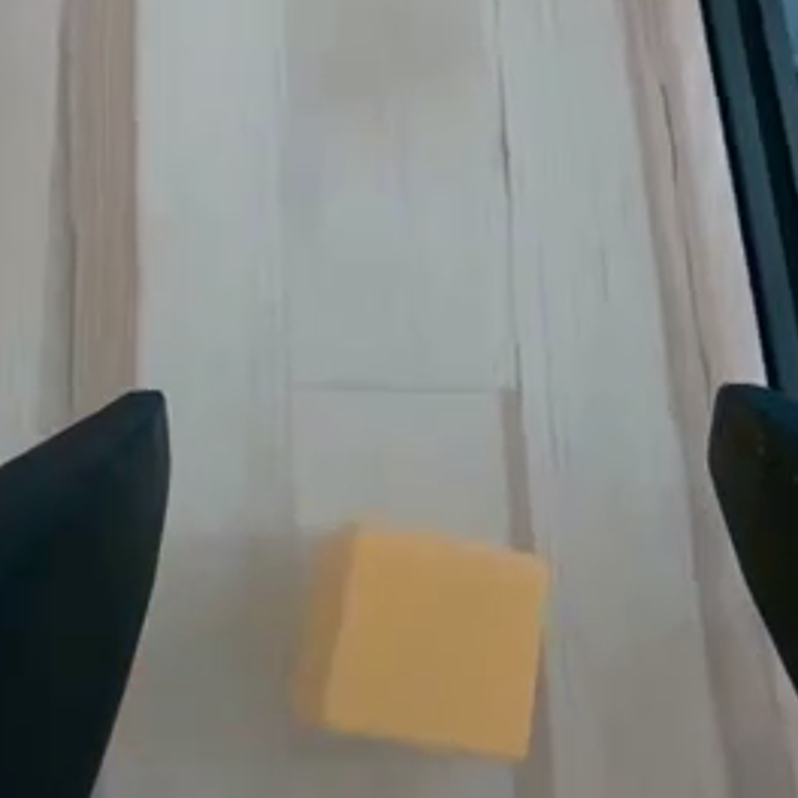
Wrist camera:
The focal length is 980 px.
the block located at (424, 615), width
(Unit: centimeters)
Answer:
3.4 cm
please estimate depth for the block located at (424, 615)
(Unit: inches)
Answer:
5.5 in
